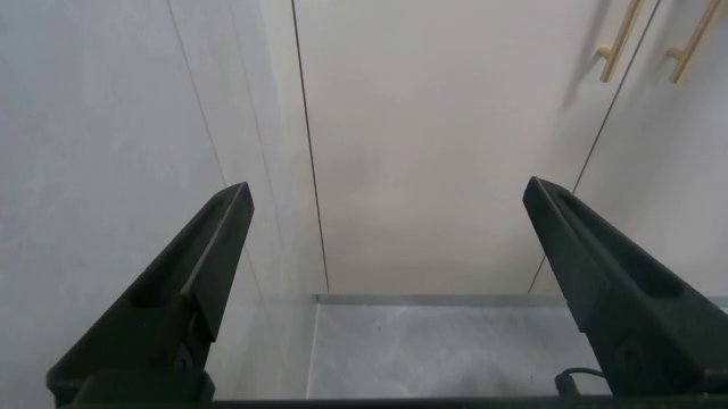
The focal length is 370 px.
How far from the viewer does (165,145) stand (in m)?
0.26

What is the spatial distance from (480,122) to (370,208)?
8.83 inches

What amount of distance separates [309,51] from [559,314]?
2.671 feet

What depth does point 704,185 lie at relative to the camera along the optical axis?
0.61m

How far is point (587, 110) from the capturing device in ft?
1.71

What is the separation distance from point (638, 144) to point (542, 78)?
214mm

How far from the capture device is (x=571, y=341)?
824 mm

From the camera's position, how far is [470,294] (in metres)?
0.78

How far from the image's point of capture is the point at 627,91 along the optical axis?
0.51 m

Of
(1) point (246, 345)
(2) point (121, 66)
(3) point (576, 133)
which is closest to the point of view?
(2) point (121, 66)

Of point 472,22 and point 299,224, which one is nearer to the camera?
point 472,22

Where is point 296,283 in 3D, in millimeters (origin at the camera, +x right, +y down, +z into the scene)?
(-113, 125, 626)

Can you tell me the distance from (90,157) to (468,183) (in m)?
0.51

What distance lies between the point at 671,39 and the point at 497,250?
401 mm

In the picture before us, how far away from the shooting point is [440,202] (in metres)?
0.62

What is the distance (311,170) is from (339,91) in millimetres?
139

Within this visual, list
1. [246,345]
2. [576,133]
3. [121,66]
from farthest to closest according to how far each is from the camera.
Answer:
[576,133]
[246,345]
[121,66]

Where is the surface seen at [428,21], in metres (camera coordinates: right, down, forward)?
(0.080, -0.232, 0.449)

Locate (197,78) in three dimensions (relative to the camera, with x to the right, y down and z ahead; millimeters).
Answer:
(-138, -109, 305)

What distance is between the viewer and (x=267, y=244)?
48.2 centimetres

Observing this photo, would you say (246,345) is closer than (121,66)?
No

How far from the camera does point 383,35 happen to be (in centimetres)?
46.0

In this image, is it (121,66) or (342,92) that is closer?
(121,66)
